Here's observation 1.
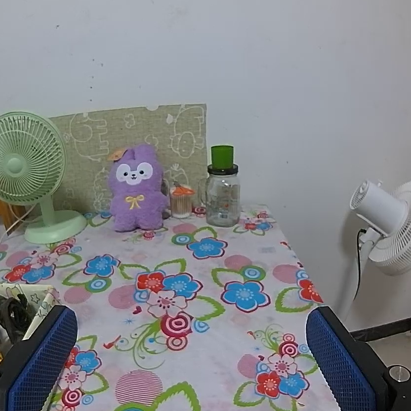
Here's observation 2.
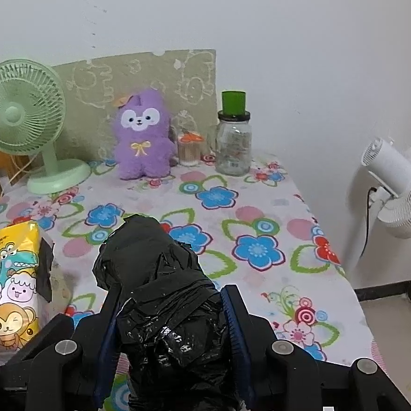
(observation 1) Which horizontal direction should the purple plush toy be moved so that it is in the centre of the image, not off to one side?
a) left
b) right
b) right
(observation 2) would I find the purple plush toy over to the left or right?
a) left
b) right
a) left
